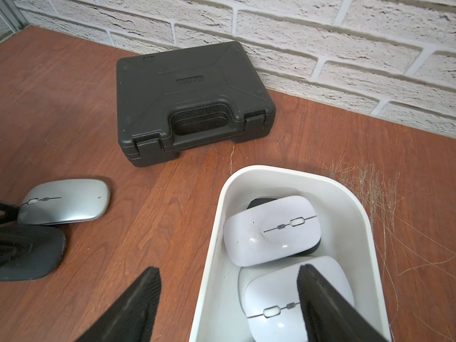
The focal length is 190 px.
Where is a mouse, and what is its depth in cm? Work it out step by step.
Pixel: (67, 201)
Edge pixels: (61, 180), (65, 223)
Size in pixels = √((65 − 61)² + (223 − 180)²) = 43 px
True size ≈ 6.6 cm
Depth = focal length × true size ÷ size in pixels = 190 × 6.6 ÷ 43 = 29.2 cm
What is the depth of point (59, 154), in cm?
33.8
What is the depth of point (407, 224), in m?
0.311
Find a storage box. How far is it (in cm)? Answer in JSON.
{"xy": [333, 195], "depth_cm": 23.7}
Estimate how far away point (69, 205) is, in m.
0.274
